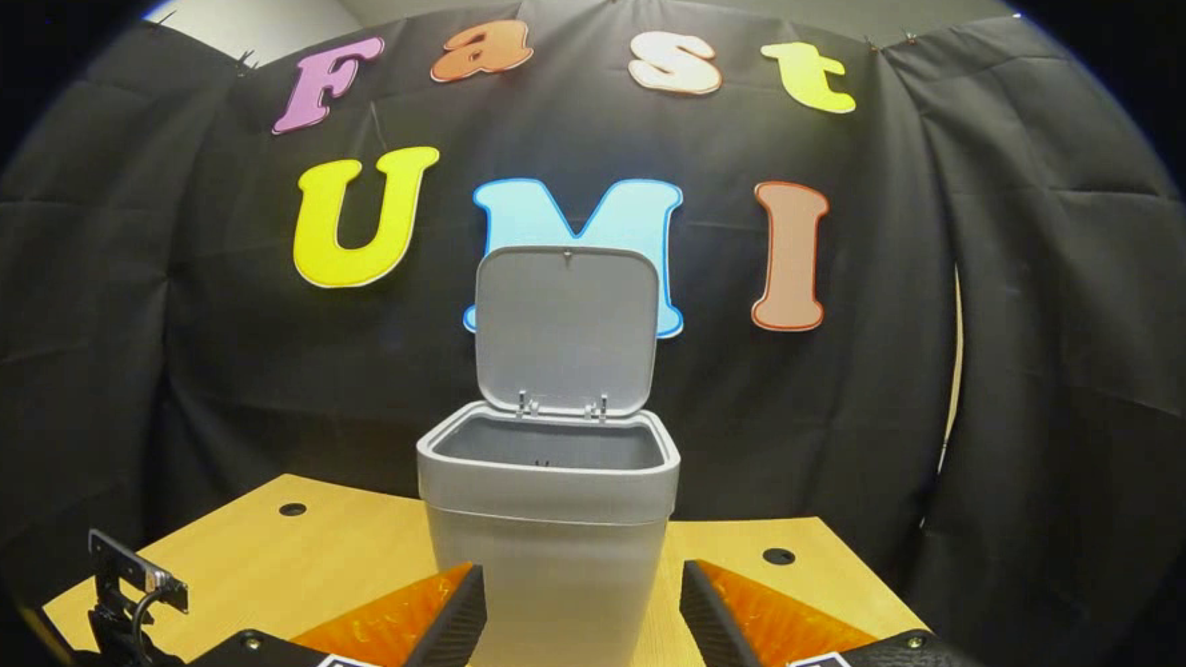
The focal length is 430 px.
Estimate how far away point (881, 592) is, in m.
0.440
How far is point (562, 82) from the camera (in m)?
0.585
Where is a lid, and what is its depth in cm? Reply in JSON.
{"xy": [570, 298], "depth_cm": 42.7}
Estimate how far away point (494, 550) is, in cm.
28.6
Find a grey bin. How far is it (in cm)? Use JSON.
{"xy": [528, 474], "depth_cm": 26.6}
